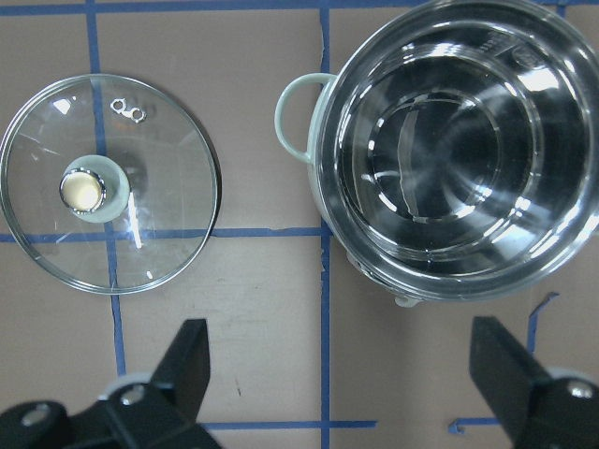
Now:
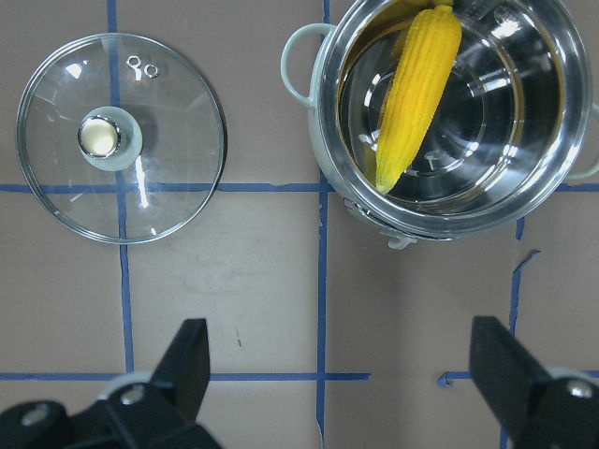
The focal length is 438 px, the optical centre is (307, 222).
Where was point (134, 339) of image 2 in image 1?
hidden
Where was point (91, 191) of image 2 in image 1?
[79, 239]
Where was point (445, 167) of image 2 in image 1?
[456, 214]
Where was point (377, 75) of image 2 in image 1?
[383, 116]
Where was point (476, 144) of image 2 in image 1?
[490, 190]
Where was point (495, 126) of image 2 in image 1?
[511, 169]
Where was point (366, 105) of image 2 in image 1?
[370, 148]
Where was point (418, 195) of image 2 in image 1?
[428, 243]
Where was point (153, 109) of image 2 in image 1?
[142, 153]
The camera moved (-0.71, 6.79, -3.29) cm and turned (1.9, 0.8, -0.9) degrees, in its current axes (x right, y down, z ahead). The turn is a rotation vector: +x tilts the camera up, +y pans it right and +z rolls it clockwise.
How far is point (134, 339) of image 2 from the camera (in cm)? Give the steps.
Same point in image 1: hidden, so can't triangulate
Depth ≈ 54.0 cm
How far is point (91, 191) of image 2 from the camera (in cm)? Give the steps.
Same point in image 1: (79, 239)
Lens distortion: small
Without the rotation = (79, 239) rotated by (-1.9, -0.8, 0.9) degrees = (70, 250)
Disparity in y = 250 − 191 = 59 px
Pixels from centre = 250 − 222 = 28 px
Depth = (focal length × move down − pixels from centre × move ahead) / disparity = (438 × 6.79 − 28 × (-3.29)) / 59 = (2974.02 − (-92.12)) / 59 = 3066.14 / 59 = 52.0 cm
